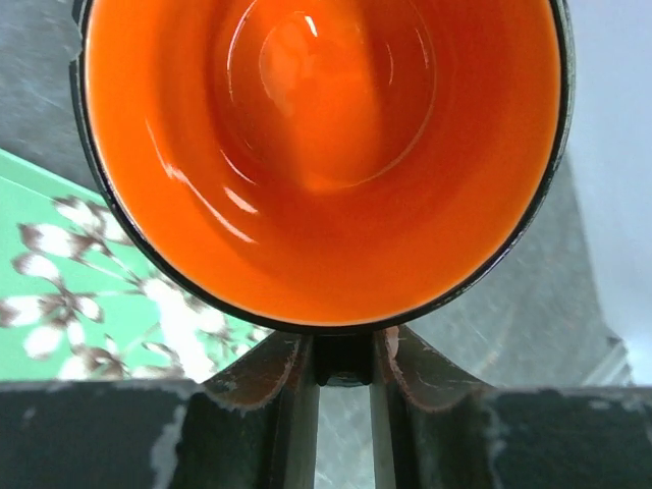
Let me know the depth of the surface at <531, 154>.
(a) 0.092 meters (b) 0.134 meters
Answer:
(a)
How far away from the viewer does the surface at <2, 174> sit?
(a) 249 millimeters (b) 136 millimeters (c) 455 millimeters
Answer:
(a)
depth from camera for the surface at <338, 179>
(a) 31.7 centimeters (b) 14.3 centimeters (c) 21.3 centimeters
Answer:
(b)
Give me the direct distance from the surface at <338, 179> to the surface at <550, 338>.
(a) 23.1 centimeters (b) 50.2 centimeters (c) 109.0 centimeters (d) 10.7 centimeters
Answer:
(b)
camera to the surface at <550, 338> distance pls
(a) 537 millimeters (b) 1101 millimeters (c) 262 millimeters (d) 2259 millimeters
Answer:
(a)
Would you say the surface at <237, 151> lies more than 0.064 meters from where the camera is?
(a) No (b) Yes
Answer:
(b)
